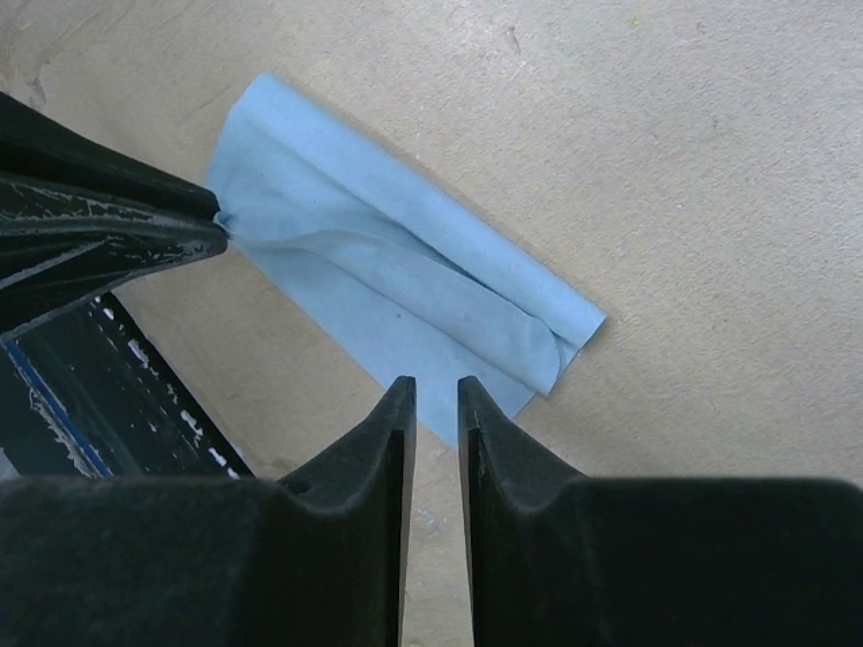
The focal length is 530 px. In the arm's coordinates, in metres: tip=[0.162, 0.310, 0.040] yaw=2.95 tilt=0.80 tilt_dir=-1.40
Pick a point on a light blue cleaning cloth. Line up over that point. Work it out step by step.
Light blue cleaning cloth: pixel (424, 293)
Spot straight below the gripper: (467, 365)
Error right in the image ≈ -0.014 m
Error up in the image ≈ 0.025 m
Image right, in the arm's axes = (cos(yaw), sin(yaw)) = (cos(2.95), sin(2.95)) = (-0.982, 0.190)
Image up, in the arm's axes = (-sin(yaw), cos(yaw)) = (-0.190, -0.982)
Move = error right * image right + error up * image up = -0.014 * (-0.982, 0.190) + 0.025 * (-0.190, -0.982) = (0.009, -0.027) m
Target = tip + move = (0.162, 0.310) + (0.009, -0.027) = (0.171, 0.283) m
Distance to move = sqrt(0.009^2 + (-0.027)^2) = 0.028 m
Lined up already (within 0.02 m)? 0.028 >= 0.02, so no
